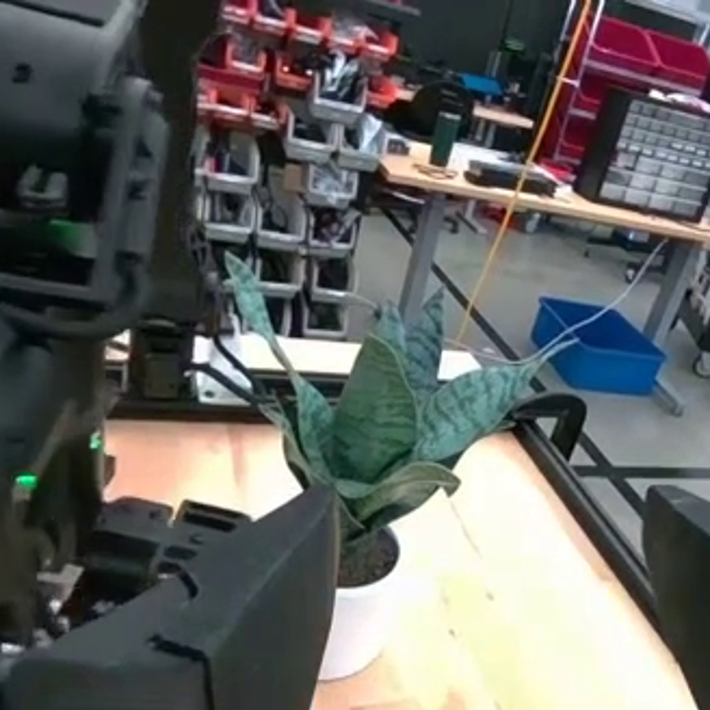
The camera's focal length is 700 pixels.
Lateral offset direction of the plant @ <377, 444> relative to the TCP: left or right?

Left.

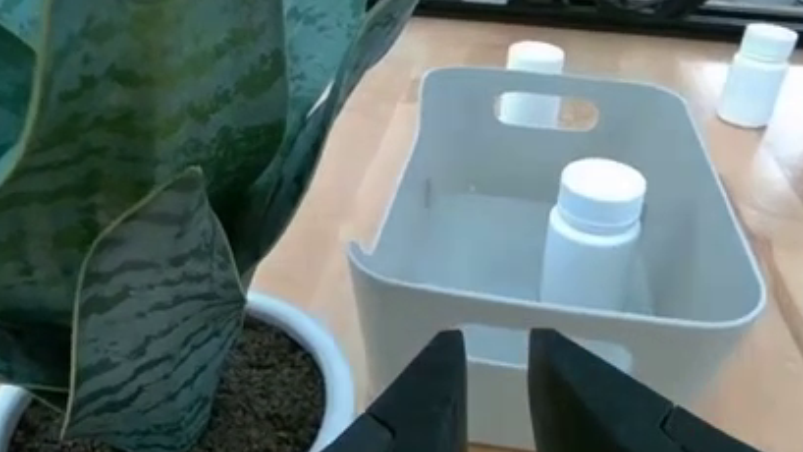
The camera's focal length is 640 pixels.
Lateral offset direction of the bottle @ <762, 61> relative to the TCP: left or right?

Right.

